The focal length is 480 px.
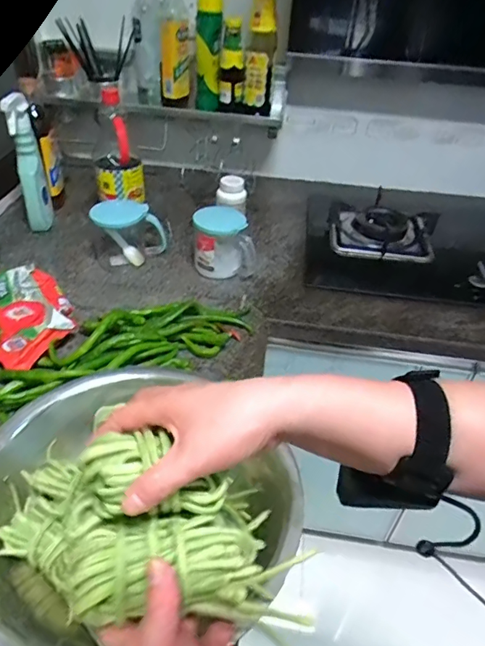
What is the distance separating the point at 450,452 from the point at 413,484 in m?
0.034

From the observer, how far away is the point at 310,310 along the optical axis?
2.741 feet

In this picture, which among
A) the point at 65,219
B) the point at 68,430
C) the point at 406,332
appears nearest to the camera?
the point at 68,430

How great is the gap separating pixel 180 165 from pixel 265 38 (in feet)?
1.085

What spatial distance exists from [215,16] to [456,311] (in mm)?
724

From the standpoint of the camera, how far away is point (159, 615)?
0.256m

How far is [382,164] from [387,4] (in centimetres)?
39.1

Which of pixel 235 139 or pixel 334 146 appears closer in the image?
pixel 235 139

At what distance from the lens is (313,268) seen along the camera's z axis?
3.302 ft

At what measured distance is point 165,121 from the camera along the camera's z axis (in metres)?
1.086

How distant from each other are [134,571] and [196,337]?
0.466 m

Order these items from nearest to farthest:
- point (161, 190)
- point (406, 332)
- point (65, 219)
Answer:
point (406, 332) < point (65, 219) < point (161, 190)

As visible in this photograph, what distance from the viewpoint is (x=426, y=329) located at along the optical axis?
32.14 inches

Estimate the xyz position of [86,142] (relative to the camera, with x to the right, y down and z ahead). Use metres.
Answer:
(-0.380, -0.439, 1.155)

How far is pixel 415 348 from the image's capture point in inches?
31.71

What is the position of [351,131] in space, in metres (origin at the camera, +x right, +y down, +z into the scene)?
(0.261, -0.458, 1.150)

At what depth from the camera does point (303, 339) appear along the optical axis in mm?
841

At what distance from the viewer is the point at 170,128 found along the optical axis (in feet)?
3.583

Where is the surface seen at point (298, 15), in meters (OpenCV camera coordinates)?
(0.150, -0.827, 1.291)

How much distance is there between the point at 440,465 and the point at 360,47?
43.72 inches

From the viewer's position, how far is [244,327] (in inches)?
30.57

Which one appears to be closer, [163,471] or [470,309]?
[163,471]

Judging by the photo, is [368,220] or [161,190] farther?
[161,190]
